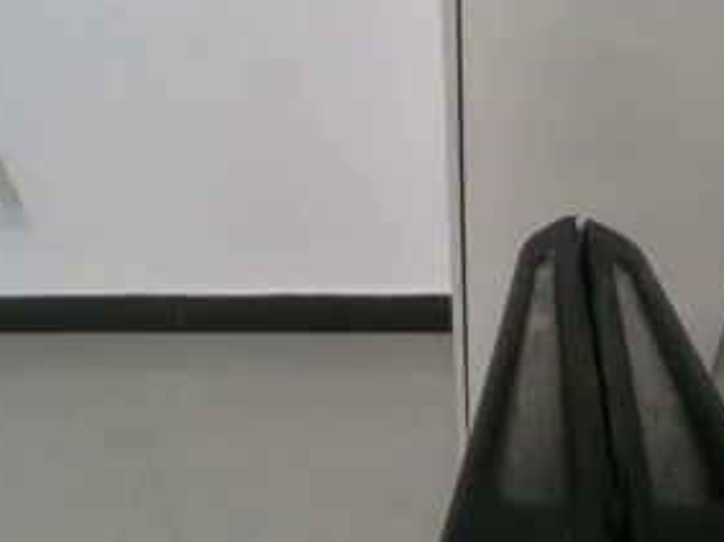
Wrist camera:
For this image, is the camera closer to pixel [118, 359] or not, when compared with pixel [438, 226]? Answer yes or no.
no
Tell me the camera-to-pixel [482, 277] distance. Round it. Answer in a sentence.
The z-distance from the camera to pixel [482, 277] is 0.70 m.
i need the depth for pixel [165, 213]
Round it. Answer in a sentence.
Pixel [165, 213] sits 1.08 m from the camera.
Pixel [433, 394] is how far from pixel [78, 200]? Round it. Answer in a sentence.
The real-world distance between pixel [78, 200] and pixel [433, 394] is approximately 0.49 m.
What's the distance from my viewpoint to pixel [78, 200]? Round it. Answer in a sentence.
The distance from the camera to pixel [78, 200] is 1.08 m.
